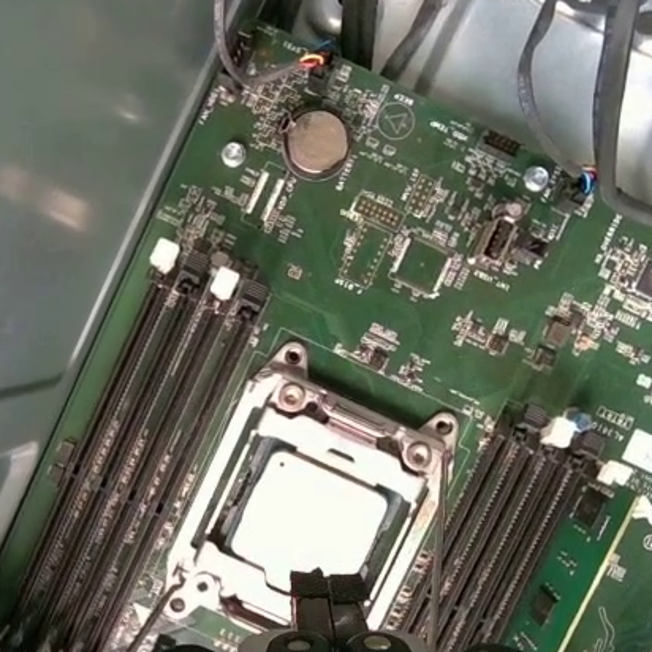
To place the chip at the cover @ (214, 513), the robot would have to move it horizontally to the left in the image.
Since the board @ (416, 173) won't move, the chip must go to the right in the image to meet it.
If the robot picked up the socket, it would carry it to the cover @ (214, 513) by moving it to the left in the frame.
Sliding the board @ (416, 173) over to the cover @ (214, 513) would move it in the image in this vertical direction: down.
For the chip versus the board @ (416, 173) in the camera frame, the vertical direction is down.
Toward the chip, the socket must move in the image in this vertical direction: down.
